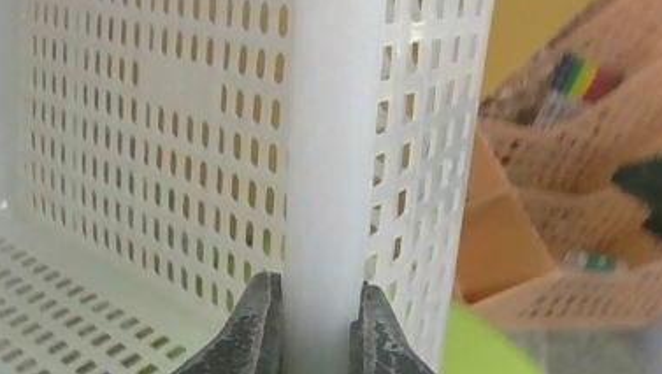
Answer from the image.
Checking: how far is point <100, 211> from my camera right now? 30.1 cm
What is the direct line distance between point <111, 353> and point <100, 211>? 6.5 cm
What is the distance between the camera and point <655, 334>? 78.0 cm
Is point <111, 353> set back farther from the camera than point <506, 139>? No
